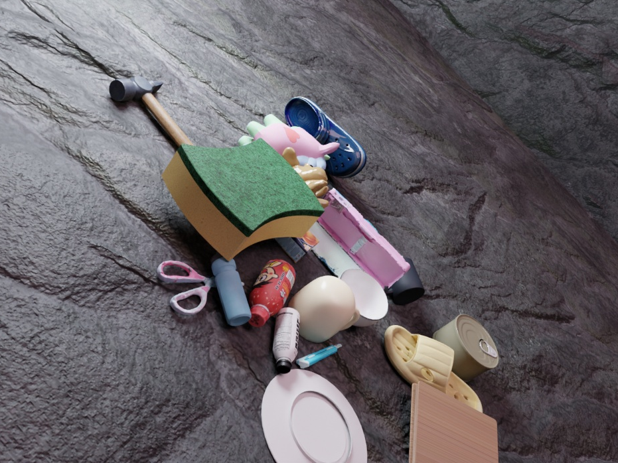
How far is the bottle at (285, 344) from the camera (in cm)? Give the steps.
Edges: (287, 307), (283, 373)
Physical size ≈ 10.9 cm
Apparent size = sqrt((287 - 283)^2 + (373 - 307)^2) = 66 px
Focal length ≈ 610 px
Distance = focal length * physical size / apparent size = 610 * 10.9 / 66 = 100.7 cm
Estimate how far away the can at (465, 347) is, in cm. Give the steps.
Edges: (452, 319), (483, 372)
Physical size ≈ 13.1 cm
Apparent size = sqrt((483 - 452)^2 + (372 - 319)^2) = 61 px
Distance = focal length * physical size / apparent size = 610 * 13.1 / 61 = 131.0 cm
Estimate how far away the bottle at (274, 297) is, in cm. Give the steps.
Edges: (286, 261), (253, 326)
Physical size ≈ 12.3 cm
Apparent size = sqrt((286 - 253)^2 + (326 - 261)^2) = 73 px
Distance = focal length * physical size / apparent size = 610 * 12.3 / 73 = 102.8 cm
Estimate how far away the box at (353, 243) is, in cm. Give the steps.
Edges: (328, 192), (408, 271)
Physical size ≈ 22.9 cm
Apparent size = sqrt((408 - 328)^2 + (271 - 192)^2) = 112 px
Distance = focal length * physical size / apparent size = 610 * 22.9 / 112 = 124.7 cm
